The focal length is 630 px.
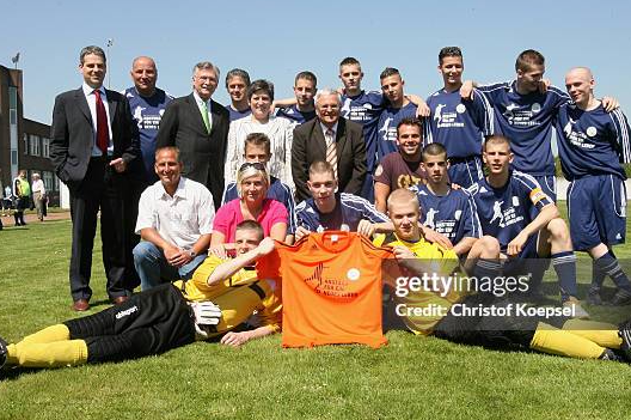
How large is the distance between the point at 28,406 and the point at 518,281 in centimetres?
367

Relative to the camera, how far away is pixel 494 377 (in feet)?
12.6

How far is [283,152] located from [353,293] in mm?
2442

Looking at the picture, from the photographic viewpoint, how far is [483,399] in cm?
345

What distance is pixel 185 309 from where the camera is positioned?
4.73 m

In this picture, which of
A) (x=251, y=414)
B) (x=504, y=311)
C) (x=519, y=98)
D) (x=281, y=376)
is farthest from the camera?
(x=519, y=98)

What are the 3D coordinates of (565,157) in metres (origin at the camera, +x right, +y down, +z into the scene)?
(2.72, -0.57, 6.84)

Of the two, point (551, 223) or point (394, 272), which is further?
point (551, 223)

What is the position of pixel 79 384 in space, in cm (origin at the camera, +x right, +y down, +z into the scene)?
(-142, 105, 376)

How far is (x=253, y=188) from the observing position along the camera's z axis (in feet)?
17.2

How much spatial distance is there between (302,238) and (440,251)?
111 centimetres

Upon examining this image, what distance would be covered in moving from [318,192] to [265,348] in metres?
1.42

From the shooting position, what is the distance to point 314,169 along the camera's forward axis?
5.31 metres

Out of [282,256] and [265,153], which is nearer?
[282,256]

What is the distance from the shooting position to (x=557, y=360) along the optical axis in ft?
13.8

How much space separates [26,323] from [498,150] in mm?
4501

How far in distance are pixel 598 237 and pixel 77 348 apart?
5.29 meters

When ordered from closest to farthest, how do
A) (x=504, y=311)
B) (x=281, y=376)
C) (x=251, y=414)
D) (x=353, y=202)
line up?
1. (x=251, y=414)
2. (x=281, y=376)
3. (x=504, y=311)
4. (x=353, y=202)

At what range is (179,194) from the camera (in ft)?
19.5

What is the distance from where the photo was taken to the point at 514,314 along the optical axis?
461cm

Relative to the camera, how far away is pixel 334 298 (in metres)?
4.75

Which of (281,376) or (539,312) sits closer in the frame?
(281,376)

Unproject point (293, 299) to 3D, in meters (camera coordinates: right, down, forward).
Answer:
(-0.17, 0.68, 4.76)
